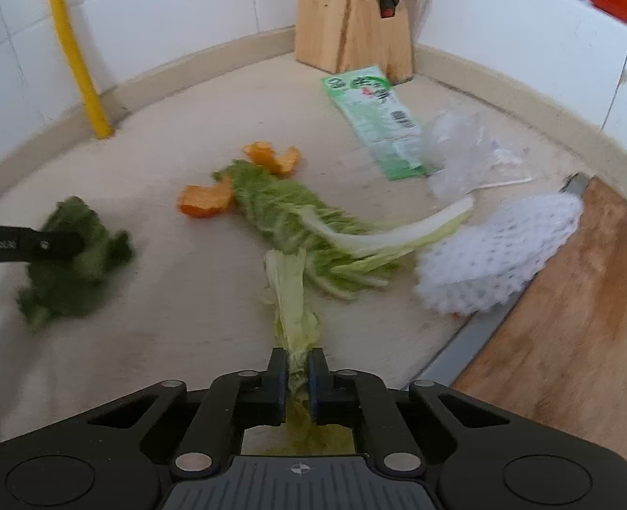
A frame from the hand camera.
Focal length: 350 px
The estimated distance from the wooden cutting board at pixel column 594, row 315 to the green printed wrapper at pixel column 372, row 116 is 26.0 centimetres.
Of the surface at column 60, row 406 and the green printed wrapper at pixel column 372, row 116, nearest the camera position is the surface at column 60, row 406.
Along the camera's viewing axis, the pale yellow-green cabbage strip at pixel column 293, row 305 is 16.6 centimetres out.
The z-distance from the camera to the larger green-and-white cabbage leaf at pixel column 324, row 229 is 20.8 centimetres.
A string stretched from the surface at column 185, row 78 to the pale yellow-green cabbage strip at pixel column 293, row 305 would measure 39.6 centimetres.
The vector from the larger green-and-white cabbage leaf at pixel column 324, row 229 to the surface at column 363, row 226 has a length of 3.2 centimetres.
